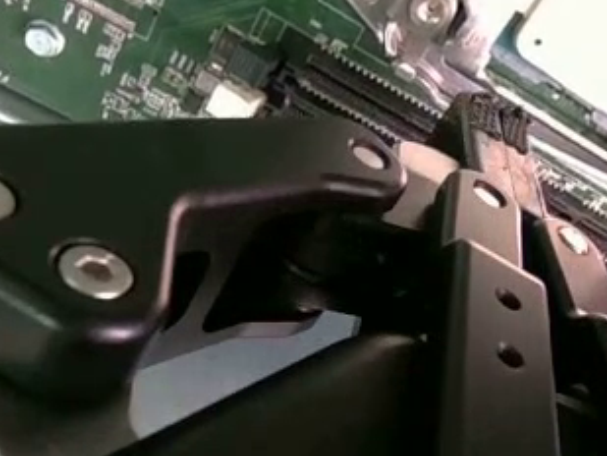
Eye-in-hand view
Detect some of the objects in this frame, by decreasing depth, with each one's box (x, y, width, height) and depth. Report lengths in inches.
1. silver screw: [24, 20, 41, 39], 6.3 in
2. silver screw: [350, 140, 39, 31], 4.7 in
3. silver screw: [57, 244, 77, 57], 2.9 in

